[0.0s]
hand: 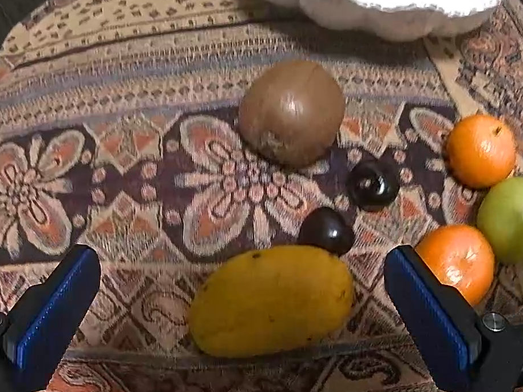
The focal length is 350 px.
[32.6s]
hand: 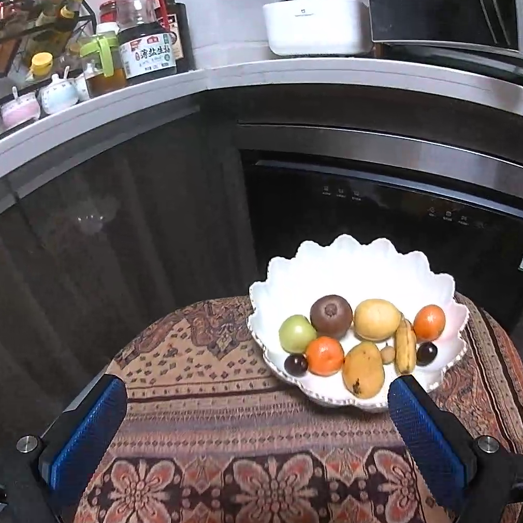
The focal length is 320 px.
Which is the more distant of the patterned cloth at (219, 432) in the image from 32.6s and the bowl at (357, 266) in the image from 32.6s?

The bowl is deeper.

